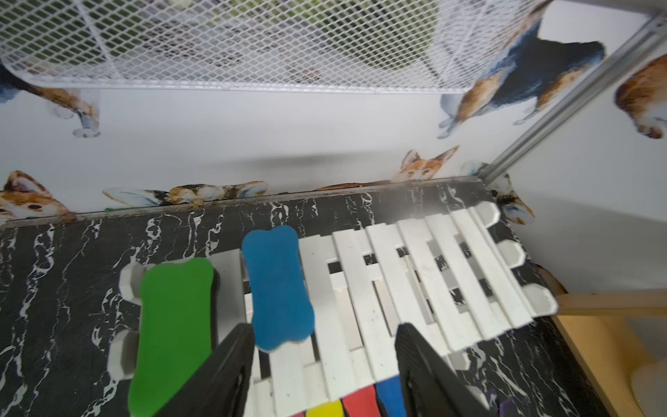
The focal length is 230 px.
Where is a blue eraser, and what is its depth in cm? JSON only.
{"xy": [283, 315], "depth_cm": 13.6}
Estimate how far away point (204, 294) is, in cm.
13.5
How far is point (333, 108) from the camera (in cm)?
38.4
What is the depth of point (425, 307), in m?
0.178
